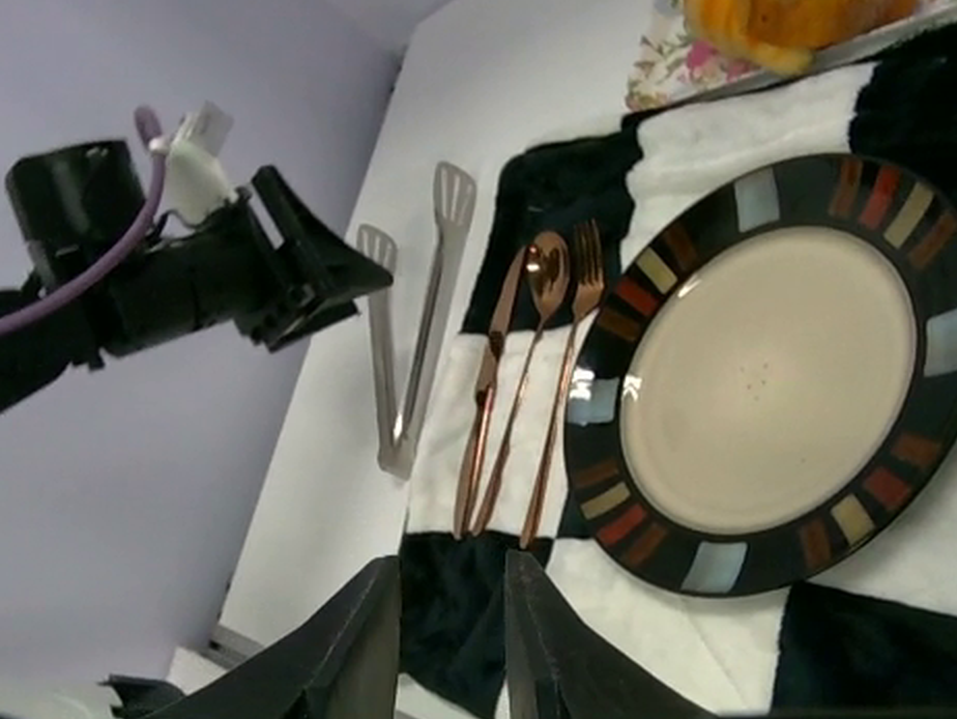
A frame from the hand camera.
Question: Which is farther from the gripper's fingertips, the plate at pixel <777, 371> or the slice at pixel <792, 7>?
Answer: slice

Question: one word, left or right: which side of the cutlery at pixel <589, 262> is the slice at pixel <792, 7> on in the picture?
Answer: right

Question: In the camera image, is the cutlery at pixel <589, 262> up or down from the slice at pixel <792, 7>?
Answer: down

